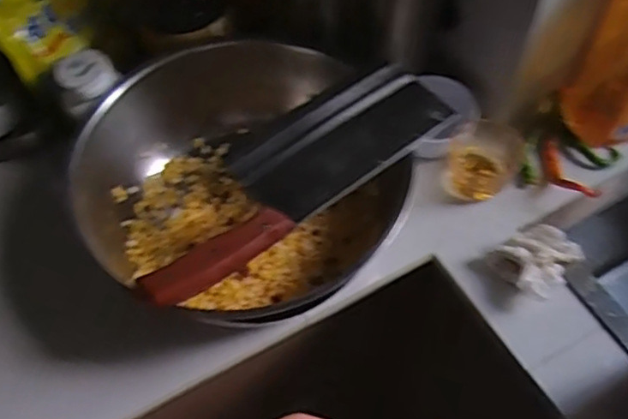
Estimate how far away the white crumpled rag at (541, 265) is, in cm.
57.7
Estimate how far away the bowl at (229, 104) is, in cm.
60.0
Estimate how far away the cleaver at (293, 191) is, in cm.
52.8
